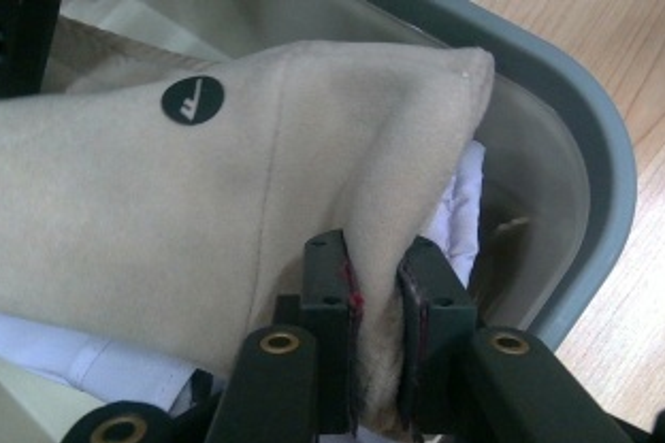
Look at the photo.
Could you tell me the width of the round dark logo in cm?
1.2 cm, roughly.

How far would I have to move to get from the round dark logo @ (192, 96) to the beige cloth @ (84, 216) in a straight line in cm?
~3.4 cm

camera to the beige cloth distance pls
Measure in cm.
Around 9.7 cm.

